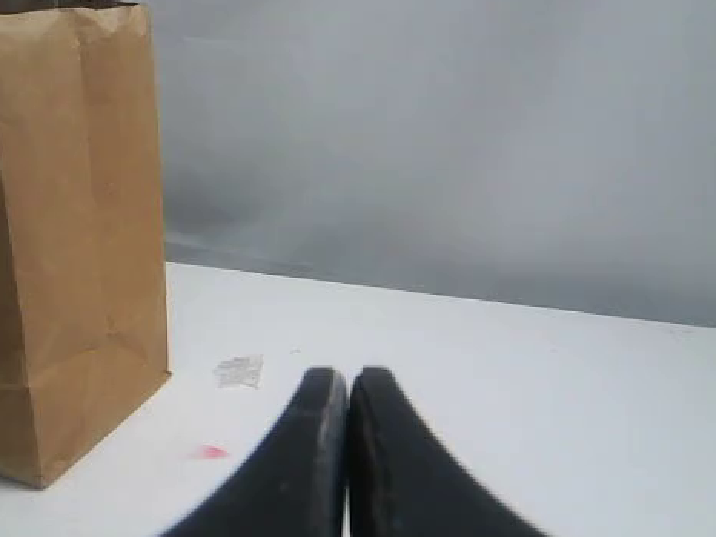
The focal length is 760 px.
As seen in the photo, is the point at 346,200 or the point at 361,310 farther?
the point at 346,200

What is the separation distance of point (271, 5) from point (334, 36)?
7.6 centimetres

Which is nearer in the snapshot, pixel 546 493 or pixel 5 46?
pixel 5 46

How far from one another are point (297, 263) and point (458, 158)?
23.6 centimetres

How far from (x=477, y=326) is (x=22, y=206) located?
0.400 metres

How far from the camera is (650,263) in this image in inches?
29.71

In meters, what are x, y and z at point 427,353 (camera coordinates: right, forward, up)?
(0.057, 0.618, -0.069)

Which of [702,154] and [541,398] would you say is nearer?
[541,398]

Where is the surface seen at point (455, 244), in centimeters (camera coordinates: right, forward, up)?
(10.4, 81.0, 2.6)

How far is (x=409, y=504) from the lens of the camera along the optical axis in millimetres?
79

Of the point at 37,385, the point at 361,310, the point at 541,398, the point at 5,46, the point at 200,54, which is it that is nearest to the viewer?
the point at 5,46

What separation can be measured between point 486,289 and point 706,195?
228 mm

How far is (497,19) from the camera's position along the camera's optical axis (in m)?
0.715

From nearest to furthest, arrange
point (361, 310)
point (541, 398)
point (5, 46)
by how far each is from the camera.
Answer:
point (5, 46) < point (541, 398) < point (361, 310)

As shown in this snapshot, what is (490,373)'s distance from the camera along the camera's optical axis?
59.3 centimetres

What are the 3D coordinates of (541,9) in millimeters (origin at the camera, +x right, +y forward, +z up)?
(169, 700, 238)

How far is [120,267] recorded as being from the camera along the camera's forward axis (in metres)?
0.478

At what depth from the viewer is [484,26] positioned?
2.364 feet

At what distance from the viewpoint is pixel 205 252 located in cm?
92.6

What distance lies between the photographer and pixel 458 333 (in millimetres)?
654

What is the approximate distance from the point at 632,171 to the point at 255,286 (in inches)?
14.78

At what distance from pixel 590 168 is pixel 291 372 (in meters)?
0.363

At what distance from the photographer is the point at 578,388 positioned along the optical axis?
1.902 ft
